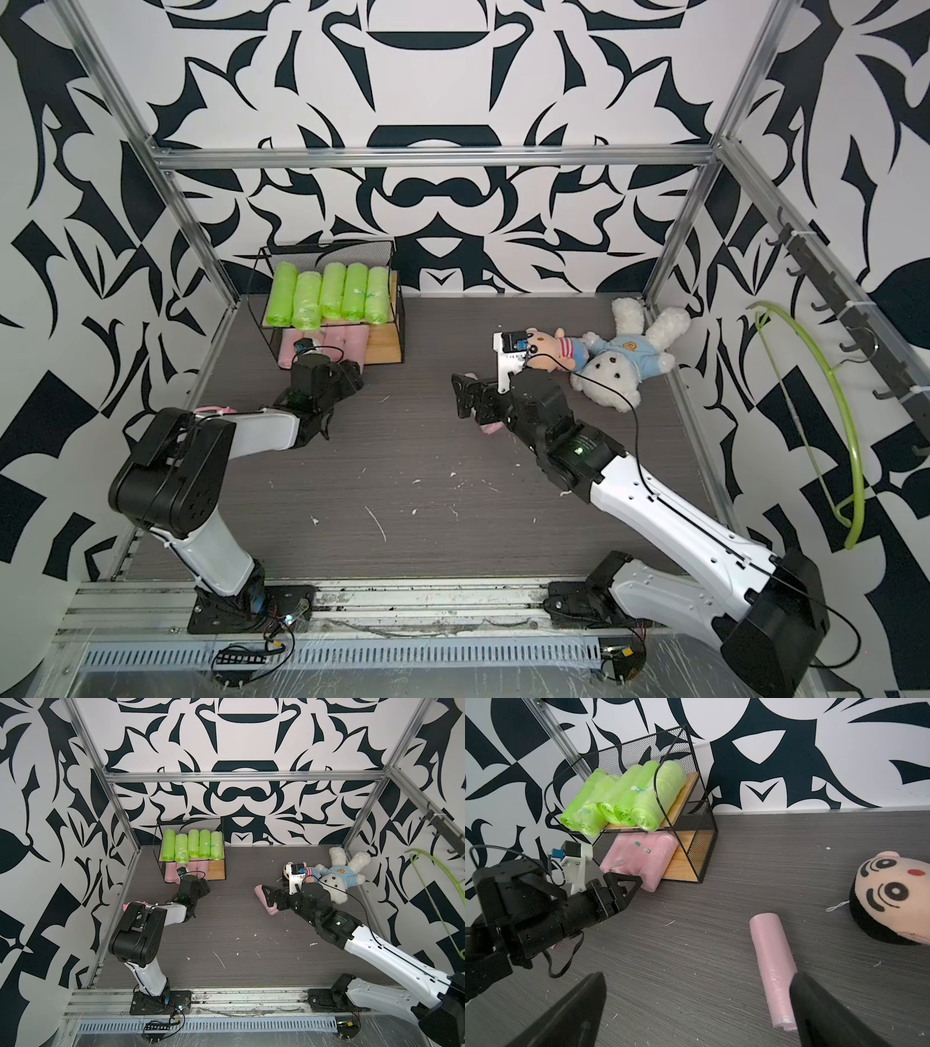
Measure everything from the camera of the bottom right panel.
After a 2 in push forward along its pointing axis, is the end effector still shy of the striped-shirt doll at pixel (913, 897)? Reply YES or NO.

YES

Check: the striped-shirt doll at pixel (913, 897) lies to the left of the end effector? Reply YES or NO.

NO

